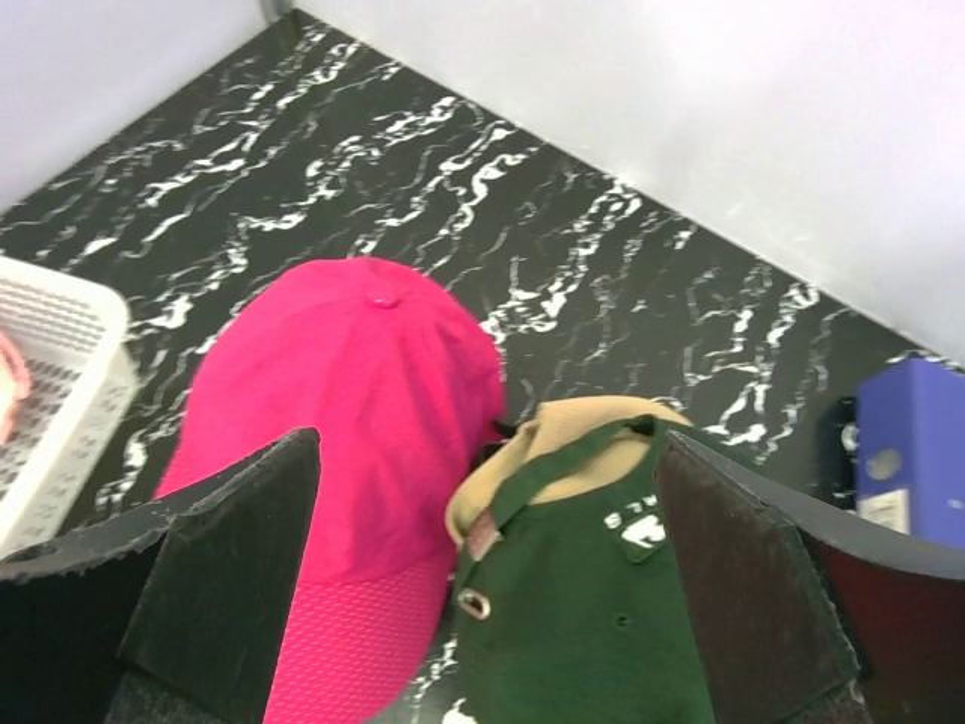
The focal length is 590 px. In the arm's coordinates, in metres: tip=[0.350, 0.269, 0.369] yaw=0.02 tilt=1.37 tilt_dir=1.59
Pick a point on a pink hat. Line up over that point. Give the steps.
Pink hat: pixel (356, 350)
Spot straight below the gripper: (477, 557)
Gap right in the picture ~ -0.057 m
Gap up in the picture ~ 0.084 m
Picture right, in the arm's axes = (cos(yaw), sin(yaw)) = (cos(0.02), sin(0.02)) = (1.000, 0.020)
Picture up, in the arm's axes = (-sin(yaw), cos(yaw)) = (-0.020, 1.000)
Move = gap right * picture right + gap up * picture up = -0.057 * (1.000, 0.020) + 0.084 * (-0.020, 1.000) = (-0.059, 0.083) m
Target = tip + move = (0.350, 0.269) + (-0.059, 0.083) = (0.291, 0.352) m
Distance to move = sqrt((-0.059)**2 + 0.083**2) = 0.102 m
Already lined up (within 0.02 m)? 0.102 >= 0.02, so no
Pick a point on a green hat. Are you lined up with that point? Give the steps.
Green hat: pixel (575, 634)
Spot straight below the gripper: (477, 557)
Gap right in the picture ~ 0.038 m
Gap up in the picture ~ -0.036 m
Picture right, in the arm's axes = (cos(yaw), sin(yaw)) = (cos(0.02), sin(0.02)) = (1.000, 0.020)
Picture up, in the arm's axes = (-sin(yaw), cos(yaw)) = (-0.020, 1.000)
Move = gap right * picture right + gap up * picture up = 0.038 * (1.000, 0.020) + (-0.036) * (-0.020, 1.000) = (0.039, -0.035) m
Target = tip + move = (0.350, 0.269) + (0.039, -0.035) = (0.389, 0.234) m
Distance to move = sqrt(0.039**2 + (-0.035)**2) = 0.052 m
Lined up (within 0.02 m)? 0.052 >= 0.02, so no
